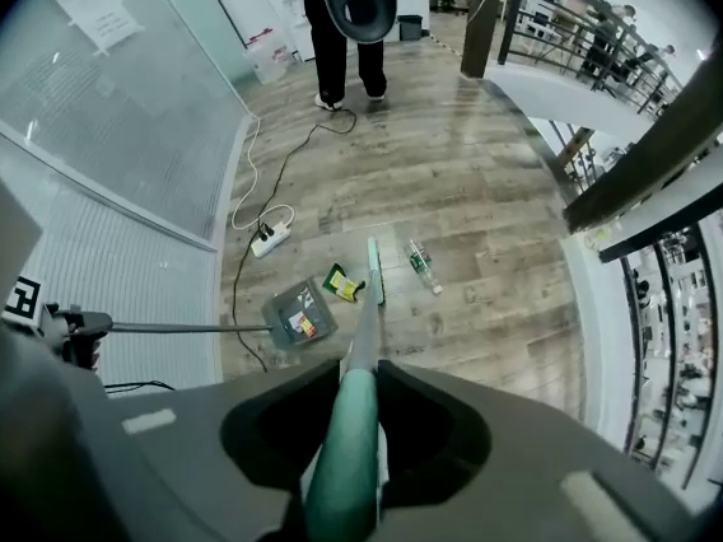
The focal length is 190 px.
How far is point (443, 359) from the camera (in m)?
0.685
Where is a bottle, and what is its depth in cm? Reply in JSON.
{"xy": [425, 267], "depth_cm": 74.4}
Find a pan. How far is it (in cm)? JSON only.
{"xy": [299, 317], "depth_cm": 79.5}
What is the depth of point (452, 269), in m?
0.766
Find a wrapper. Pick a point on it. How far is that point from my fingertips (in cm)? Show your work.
Where the fingertips would meet: at (349, 359), depth ≈ 10.7 cm
Wrapper: at (341, 283), depth ≈ 80.4 cm
Ahead = object depth - fingertip depth = 80.4 - 10.7 = 69.7 cm
Right of the fingertips ≈ -7.4 cm
Down from the fingertips ≈ 0.5 cm
Straight-line distance = √(ahead² + right² + down²) = √(69.7² + (-7.4)² + 0.5²) = 70.1 cm
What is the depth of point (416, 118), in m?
1.010
